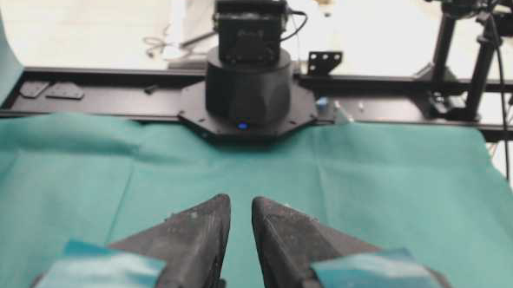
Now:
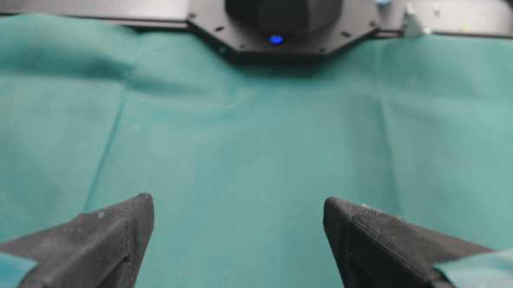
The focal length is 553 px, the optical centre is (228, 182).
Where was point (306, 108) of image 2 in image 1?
[265, 171]
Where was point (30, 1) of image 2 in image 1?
[59, 105]
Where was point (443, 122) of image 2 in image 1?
[363, 179]
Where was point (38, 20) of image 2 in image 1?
[68, 116]
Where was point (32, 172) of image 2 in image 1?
[70, 213]
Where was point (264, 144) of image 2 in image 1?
[235, 195]
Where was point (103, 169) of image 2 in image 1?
[120, 212]
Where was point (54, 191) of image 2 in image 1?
[87, 225]
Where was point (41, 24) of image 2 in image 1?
[70, 119]
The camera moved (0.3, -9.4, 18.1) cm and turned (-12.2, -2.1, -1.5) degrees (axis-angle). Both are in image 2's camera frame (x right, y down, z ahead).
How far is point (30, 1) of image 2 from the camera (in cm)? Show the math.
In image 1: (59, 105)
Lens distortion: small
Without the rotation = (59, 105) rotated by (12.2, 2.1, 1.5) degrees = (76, -24)
Disparity in x = 76 - 30 = 46 px
Pixels from centre = 76 - 228 = -152 px
Depth = (focal length × move right - pixels from centre × move ahead) / disparity = (553 × 0.3 - (-152) × 18.1) / 46 = (165.9 - (-2751.2)) / 46 = 2917.1 / 46 = 63.4 cm
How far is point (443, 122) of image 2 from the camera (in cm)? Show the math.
In image 1: (363, 179)
Lens distortion: small
Without the rotation = (363, 179) rotated by (12.2, 2.1, 1.5) degrees = (390, 63)
Disparity in y = 63 - 122 = -59 px
Pixels from centre = 63 - 182 = -119 px
Depth = (focal length × move down - pixels from centre × move ahead) / disparity = (553 × (-9.4) - (-119) × 18.1) / (-59) = (-5198.2 - (-2153.9)) / (-59) = -3044.3 / (-59) = 51.6 cm
